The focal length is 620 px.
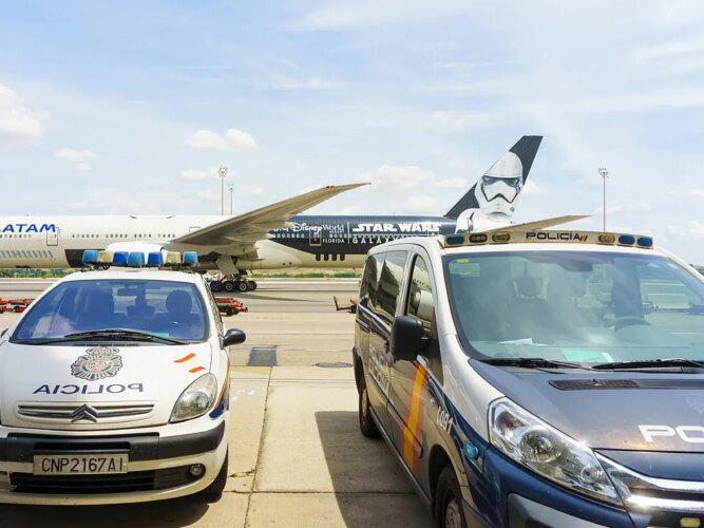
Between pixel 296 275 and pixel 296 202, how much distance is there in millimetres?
35119

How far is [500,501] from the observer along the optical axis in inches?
105

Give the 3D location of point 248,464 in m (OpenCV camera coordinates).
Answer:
(-0.90, 1.73, 5.33)

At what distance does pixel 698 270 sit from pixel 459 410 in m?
2.41

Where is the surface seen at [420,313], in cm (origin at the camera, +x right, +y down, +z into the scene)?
(46, 33, 422)

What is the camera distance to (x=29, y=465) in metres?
3.65

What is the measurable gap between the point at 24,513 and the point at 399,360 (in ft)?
9.27

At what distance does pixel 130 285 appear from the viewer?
18.2 ft

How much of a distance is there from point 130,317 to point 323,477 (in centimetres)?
210

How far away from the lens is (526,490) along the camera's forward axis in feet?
8.50

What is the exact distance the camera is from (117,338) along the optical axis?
477 centimetres

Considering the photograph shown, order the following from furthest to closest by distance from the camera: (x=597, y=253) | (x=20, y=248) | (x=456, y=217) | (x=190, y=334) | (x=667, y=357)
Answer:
(x=456, y=217) → (x=20, y=248) → (x=190, y=334) → (x=597, y=253) → (x=667, y=357)

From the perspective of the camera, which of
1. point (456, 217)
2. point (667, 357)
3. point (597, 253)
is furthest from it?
point (456, 217)

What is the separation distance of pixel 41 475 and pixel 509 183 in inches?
1304

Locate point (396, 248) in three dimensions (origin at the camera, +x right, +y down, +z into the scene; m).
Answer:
(0.38, -0.13, 5.41)

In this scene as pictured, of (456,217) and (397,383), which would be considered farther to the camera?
(456,217)

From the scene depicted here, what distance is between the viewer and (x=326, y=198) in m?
24.9

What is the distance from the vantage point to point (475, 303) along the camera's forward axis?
3.78 metres

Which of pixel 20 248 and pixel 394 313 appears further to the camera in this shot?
pixel 20 248

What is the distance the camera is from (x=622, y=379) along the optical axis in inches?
119

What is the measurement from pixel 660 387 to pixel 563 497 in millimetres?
807

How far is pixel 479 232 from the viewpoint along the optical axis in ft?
14.4

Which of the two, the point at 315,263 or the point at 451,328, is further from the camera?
the point at 315,263
